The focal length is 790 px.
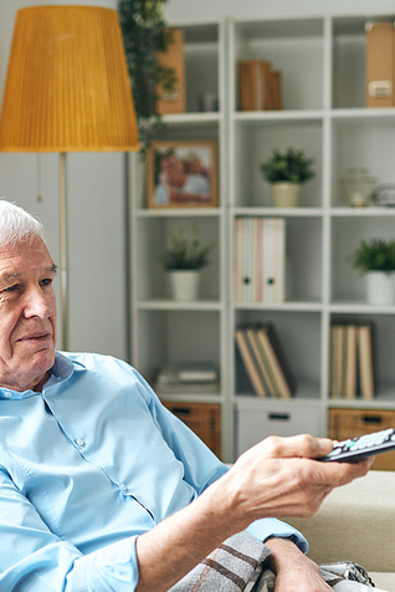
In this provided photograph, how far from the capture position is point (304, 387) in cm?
340

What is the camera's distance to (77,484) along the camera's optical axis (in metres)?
1.10

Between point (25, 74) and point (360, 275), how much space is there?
198 cm

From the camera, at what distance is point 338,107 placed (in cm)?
345

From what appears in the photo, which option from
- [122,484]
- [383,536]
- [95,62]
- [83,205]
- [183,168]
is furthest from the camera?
[183,168]

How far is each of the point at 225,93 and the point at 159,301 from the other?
87 cm

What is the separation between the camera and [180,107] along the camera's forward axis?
319 cm

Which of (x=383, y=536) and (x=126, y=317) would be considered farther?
(x=126, y=317)

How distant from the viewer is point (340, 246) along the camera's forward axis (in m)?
3.50

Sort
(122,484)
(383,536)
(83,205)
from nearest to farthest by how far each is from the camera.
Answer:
(122,484) < (383,536) < (83,205)

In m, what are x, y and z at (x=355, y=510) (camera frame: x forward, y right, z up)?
(1.52, 0.31, -0.41)

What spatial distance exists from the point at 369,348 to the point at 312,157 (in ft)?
2.92

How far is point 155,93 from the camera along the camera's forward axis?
125 inches

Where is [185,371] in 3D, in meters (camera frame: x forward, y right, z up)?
(3.27, -0.05, -0.31)

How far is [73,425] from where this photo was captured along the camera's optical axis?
3.90ft

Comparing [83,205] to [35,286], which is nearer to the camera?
[35,286]

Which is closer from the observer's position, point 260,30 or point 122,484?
point 122,484

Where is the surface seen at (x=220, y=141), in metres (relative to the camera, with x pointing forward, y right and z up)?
(3.14, 0.09, 0.61)

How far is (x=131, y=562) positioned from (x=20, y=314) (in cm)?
43

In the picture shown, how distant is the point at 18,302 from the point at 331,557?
80cm

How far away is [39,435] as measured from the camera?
44.4 inches

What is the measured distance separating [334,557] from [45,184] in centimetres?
145

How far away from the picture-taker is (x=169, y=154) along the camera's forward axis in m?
3.25
